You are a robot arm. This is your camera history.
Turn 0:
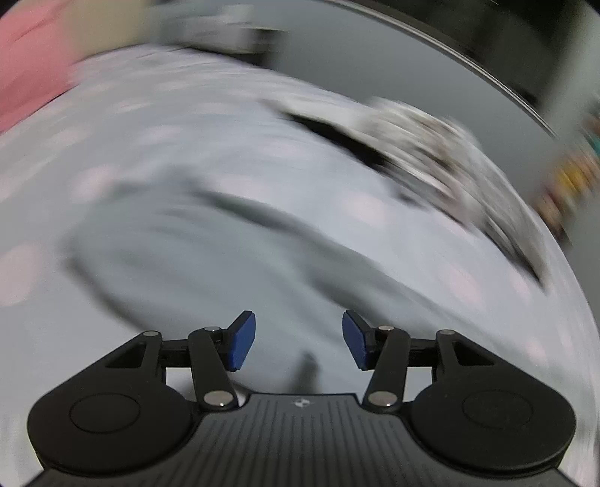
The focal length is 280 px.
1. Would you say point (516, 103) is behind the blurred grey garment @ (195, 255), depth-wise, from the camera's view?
yes
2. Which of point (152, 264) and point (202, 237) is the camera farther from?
Looks like point (202, 237).
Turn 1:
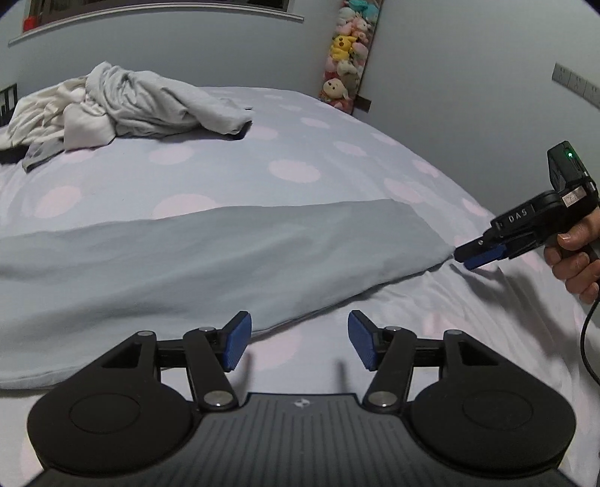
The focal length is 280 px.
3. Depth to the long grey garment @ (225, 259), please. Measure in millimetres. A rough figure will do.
That's 228 mm.
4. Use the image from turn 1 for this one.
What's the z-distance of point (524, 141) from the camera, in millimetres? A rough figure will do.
About 875 mm.
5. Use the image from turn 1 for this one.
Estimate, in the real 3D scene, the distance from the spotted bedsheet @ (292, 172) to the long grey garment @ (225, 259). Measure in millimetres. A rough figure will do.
Estimated: 197 mm.
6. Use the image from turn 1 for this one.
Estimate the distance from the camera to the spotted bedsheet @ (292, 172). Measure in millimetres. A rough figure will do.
The depth is 380 mm.
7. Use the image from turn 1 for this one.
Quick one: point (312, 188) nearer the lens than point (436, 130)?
yes
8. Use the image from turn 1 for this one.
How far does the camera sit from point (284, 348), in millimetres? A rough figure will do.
About 187 mm from the camera.
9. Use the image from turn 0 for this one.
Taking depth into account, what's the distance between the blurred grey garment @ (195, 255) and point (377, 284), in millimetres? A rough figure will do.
The distance is about 175 mm.
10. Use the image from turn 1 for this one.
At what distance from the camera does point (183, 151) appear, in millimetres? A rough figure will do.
It's 373 mm away.
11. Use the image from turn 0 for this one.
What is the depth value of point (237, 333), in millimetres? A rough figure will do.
The depth is 109 mm.
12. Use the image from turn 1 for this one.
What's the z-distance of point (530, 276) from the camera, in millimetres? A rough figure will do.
Somewhere near 334 mm.
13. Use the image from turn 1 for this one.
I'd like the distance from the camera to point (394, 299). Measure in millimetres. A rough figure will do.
I'd say 242 mm.
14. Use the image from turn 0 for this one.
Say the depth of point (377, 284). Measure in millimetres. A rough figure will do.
It's 272 mm away.
